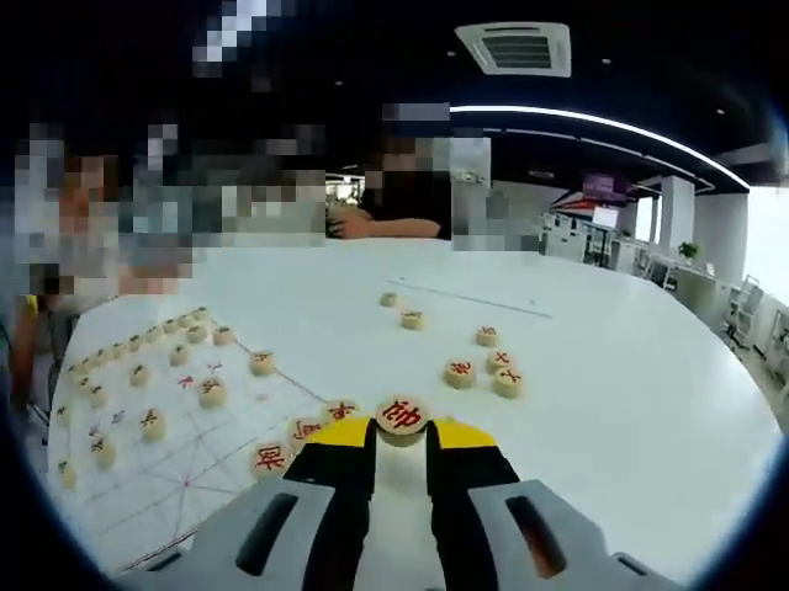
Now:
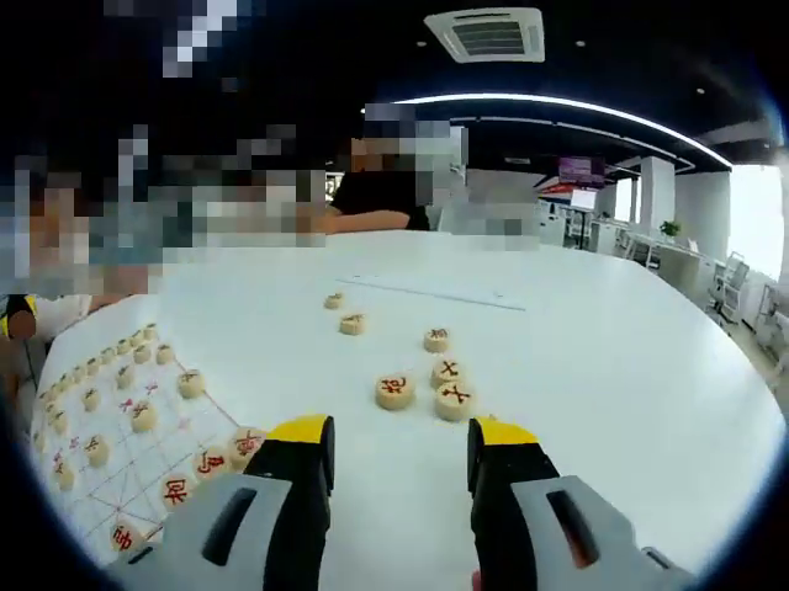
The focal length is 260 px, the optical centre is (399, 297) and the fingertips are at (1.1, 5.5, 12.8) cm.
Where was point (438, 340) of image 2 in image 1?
[489, 336]
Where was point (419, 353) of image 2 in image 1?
[473, 346]
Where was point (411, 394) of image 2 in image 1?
[474, 376]
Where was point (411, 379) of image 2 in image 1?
[473, 364]
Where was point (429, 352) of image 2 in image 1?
[481, 346]
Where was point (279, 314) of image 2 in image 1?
[337, 308]
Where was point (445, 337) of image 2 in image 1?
[494, 334]
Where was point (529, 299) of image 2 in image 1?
[558, 309]
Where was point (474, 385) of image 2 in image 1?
[522, 370]
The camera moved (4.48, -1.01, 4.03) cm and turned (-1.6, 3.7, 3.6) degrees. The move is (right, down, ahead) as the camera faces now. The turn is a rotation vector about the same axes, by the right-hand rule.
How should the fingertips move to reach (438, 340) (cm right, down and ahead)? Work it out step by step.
Match in image 1: (489, 336)
Lens distortion: too large to triangulate
Depth ≈ 22.4 cm
Right of the camera = (x - centre x) × depth / focal length = (438 - 399) × 22.4 / 260 = 3.4 cm
Down from the camera = (y - centre y) × depth / focal length = (340 - 297) × 22.4 / 260 = 3.7 cm
Offset = (right, down, depth) - fingertips = (3.4, 3.7, 22.4) - (1.1, 5.5, 12.8) = (2.3, -1.8, 9.6) cm
Between the fingers? no
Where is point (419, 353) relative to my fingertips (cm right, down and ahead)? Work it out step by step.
Match in image 1: (473, 346)
Lens distortion: too large to triangulate
Depth ≈ 22.2 cm
Right of the camera ≈ 1.8 cm
Down from the camera ≈ 4.9 cm
Offset = (right, down, depth) - fingertips = (1.8, 4.9, 22.2) - (1.1, 5.5, 12.8) = (0.7, -0.6, 9.4) cm
Between the fingers? no
